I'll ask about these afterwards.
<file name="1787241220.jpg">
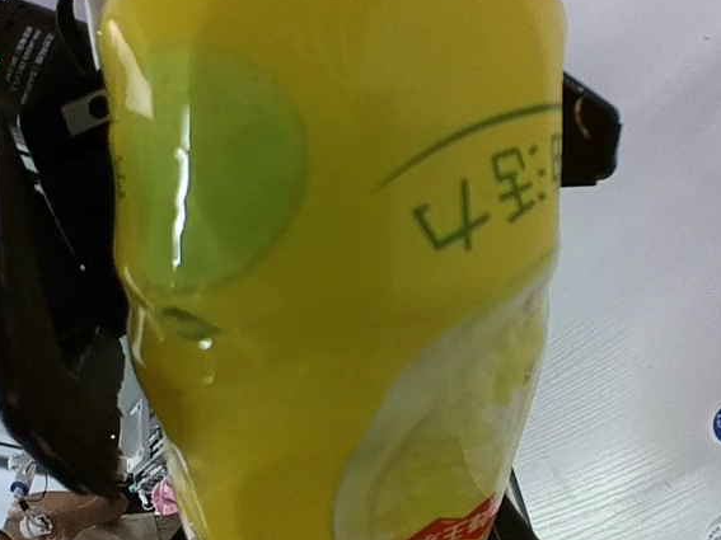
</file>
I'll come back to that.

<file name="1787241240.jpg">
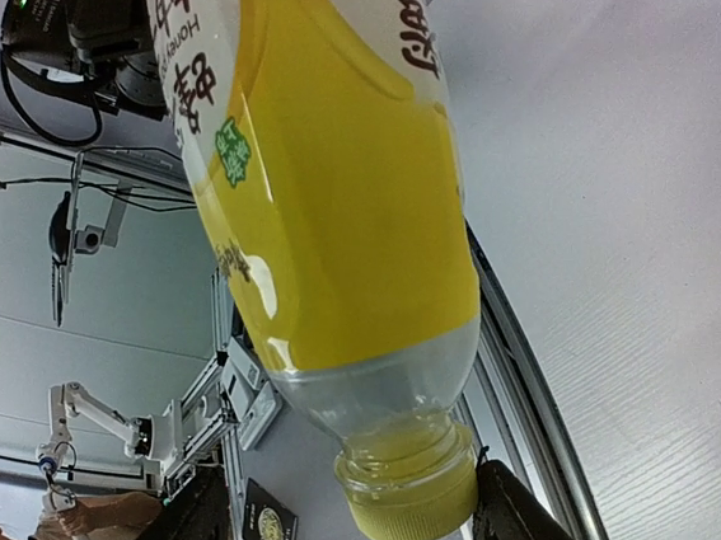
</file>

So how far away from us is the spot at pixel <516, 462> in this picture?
30.0 cm
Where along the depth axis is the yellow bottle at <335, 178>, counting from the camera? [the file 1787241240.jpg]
6.8 cm
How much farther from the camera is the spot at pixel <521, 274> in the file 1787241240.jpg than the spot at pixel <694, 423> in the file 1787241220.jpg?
13.8 cm
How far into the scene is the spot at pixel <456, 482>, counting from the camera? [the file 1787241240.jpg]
8.2 cm
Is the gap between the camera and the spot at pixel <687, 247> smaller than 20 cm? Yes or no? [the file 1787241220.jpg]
No
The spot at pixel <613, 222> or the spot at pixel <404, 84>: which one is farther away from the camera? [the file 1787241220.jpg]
The spot at pixel <613, 222>
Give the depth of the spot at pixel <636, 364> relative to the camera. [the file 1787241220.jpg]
25.6 cm
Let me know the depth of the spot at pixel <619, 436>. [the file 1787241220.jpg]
25.0 cm
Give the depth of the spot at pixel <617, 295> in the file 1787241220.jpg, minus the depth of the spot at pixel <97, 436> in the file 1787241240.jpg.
-207.8 cm
